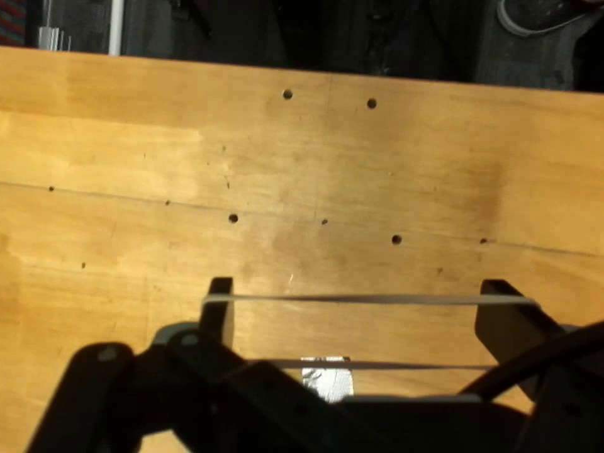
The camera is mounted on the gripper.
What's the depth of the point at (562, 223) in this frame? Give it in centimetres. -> 43.9 centimetres
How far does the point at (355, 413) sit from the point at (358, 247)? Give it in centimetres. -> 36.3 centimetres
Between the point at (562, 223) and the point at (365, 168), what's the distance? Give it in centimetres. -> 18.5 centimetres
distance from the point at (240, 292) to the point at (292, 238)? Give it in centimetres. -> 7.7 centimetres
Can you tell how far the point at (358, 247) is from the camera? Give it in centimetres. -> 45.3 centimetres
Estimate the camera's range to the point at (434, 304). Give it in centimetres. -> 45.0 centimetres
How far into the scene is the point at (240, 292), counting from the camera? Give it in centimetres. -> 46.3 centimetres
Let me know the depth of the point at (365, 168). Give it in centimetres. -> 44.8 centimetres
